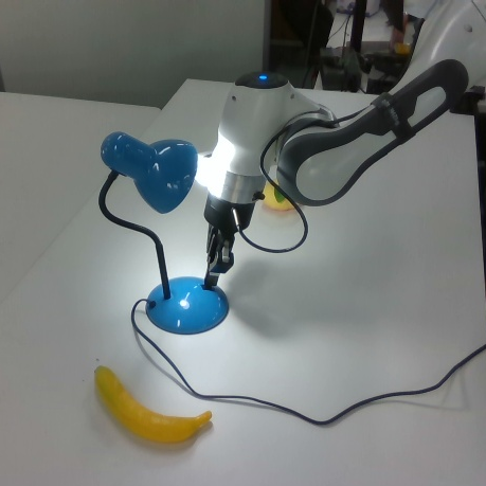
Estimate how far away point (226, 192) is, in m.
0.933
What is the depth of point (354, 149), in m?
0.808
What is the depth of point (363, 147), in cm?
80.8
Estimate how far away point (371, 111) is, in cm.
80.1
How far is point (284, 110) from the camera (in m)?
0.878
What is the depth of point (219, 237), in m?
0.987
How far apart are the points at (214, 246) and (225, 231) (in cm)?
4.5
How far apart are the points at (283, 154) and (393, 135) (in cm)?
13.9
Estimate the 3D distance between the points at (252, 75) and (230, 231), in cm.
23.0
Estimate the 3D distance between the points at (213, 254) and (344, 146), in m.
0.301
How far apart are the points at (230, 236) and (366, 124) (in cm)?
27.4
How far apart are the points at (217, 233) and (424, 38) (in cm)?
39.6
